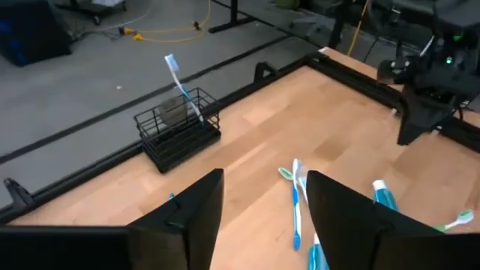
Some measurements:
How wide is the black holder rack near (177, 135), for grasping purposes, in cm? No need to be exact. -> 12 cm
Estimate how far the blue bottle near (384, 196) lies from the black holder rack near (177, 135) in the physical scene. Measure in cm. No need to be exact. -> Looks like 43 cm.
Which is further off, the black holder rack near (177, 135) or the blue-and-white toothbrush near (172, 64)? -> It would be the black holder rack.
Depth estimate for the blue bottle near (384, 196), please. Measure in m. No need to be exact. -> Approximately 0.46 m.
